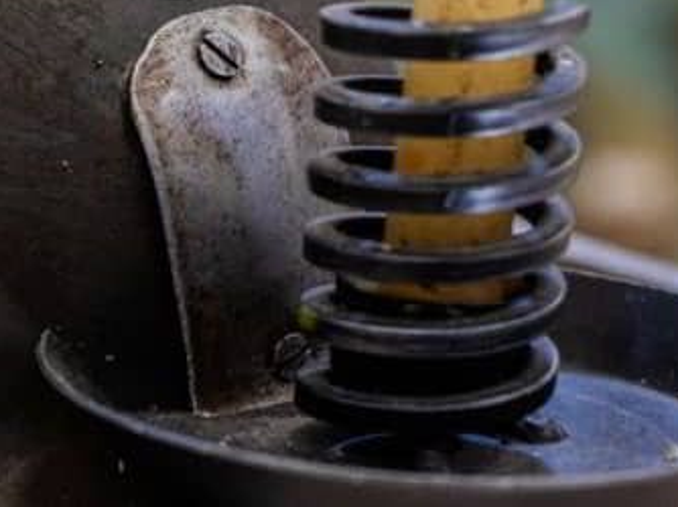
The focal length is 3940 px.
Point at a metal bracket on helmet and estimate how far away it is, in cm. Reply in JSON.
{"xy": [232, 189], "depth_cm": 81.1}
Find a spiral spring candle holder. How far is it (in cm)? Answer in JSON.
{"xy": [441, 337], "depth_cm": 76.6}
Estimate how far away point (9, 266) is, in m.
0.818
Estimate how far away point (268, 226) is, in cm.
81.4
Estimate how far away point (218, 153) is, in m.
0.813
